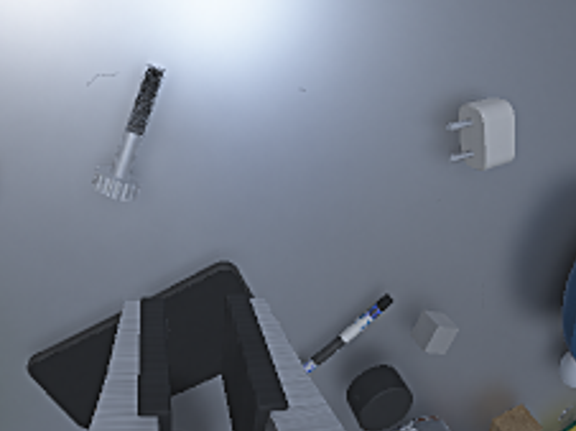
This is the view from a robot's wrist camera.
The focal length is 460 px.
Tell me the distance from the viewpoint to the cube at (434,332). (Unit: millimetres) -> 305mm.
Need depth of the spot at (233,207) from the camera. (Unit: millimetres) -> 252mm.
Estimate the true distance between the plug at (485,133) and the bolt at (118,177). (Unit: millimetres) -> 205mm.
What's the distance from my viewpoint to the spot at (309,289) (millimetres)? -> 287mm.
Camera distance of the phone at (189,345) (millimetres)? -> 268mm.
checking depth order, the spot at (215,427) or the bolt at (118,177) nearer the camera? -> The bolt at (118,177).
Camera-wise, the pen at (347,335) or the spot at (419,72), which is closer? -> The spot at (419,72).
Work out how far the cube at (434,332) is from the pen at (347,335). (Unit: millimetres) -> 62mm.
